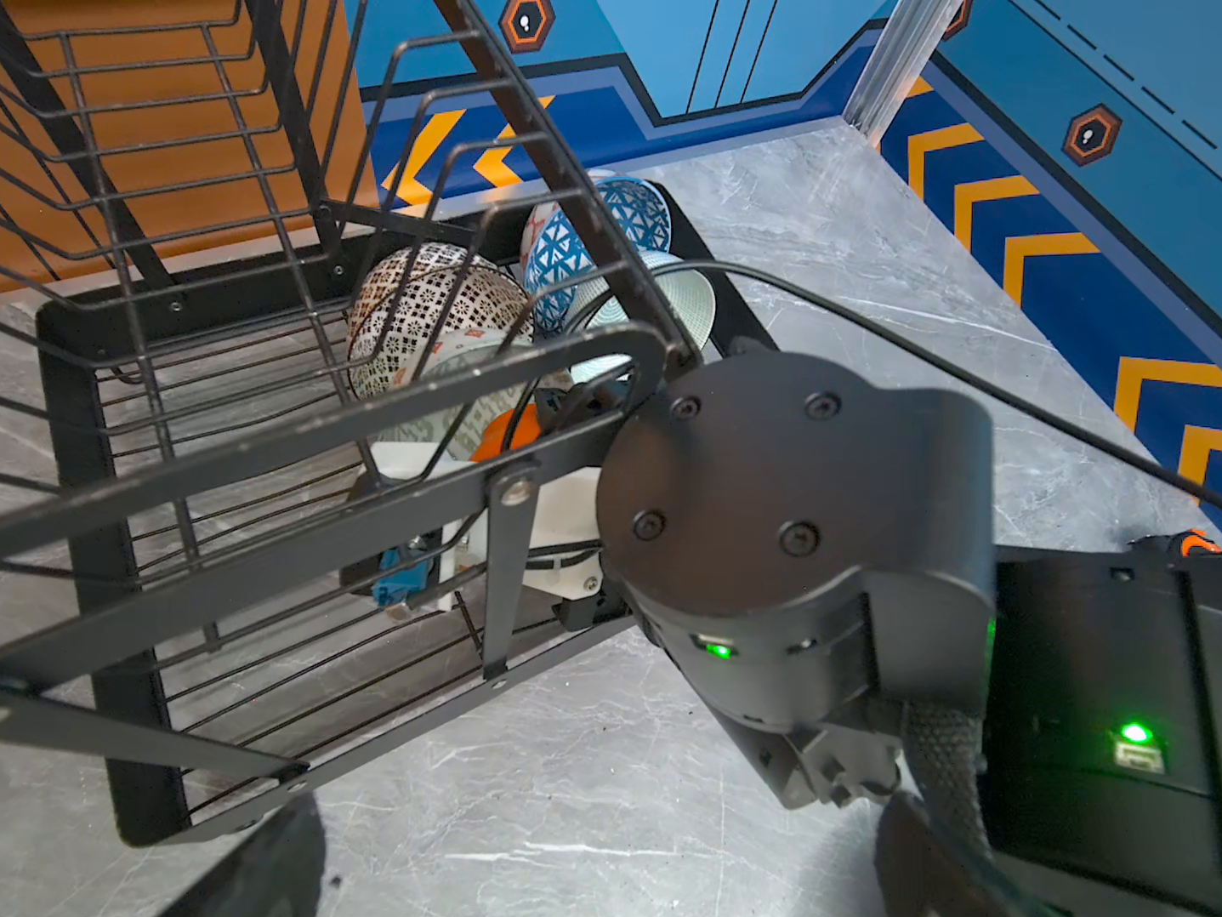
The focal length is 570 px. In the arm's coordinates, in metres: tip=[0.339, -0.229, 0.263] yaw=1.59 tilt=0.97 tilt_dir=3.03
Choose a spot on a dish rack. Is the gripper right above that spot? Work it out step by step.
Dish rack: pixel (253, 692)
Where the gripper would land: (515, 831)
Gap right in the picture ≈ -0.146 m
Gap up in the picture ≈ 0.064 m
Picture right, in the arm's axes = (cos(yaw), sin(yaw)) = (cos(1.59), sin(1.59)) = (-0.019, 1.000)
Picture up, in the arm's axes = (-sin(yaw), cos(yaw)) = (-1.000, -0.019)
Move = gap right * picture right + gap up * picture up = -0.146 * (-0.019, 1.000) + 0.064 * (-1.000, -0.019) = (-0.061, -0.147) m
New position = tip + move = (0.339, -0.229) + (-0.061, -0.147) = (0.278, -0.376) m
Distance to move = sqrt((-0.061)^2 + (-0.147)^2) = 0.159 m
Lined up (within 0.02 m)? 0.159 >= 0.02, so no
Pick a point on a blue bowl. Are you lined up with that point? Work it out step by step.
Blue bowl: pixel (559, 257)
Where the gripper would land: (515, 831)
Gap right in the picture ≈ 0.004 m
Gap up in the picture ≈ 0.305 m
Picture right, in the arm's axes = (cos(yaw), sin(yaw)) = (cos(1.59), sin(1.59)) = (-0.019, 1.000)
Picture up, in the arm's axes = (-sin(yaw), cos(yaw)) = (-1.000, -0.019)
Move = gap right * picture right + gap up * picture up = 0.004 * (-0.019, 1.000) + 0.305 * (-1.000, -0.019) = (-0.305, -0.002) m
New position = tip + move = (0.339, -0.229) + (-0.305, -0.002) = (0.034, -0.231) m
Distance to move = sqrt((-0.305)^2 + (-0.002)^2) = 0.305 m
Lined up (within 0.02 m)? 0.305 >= 0.02, so no
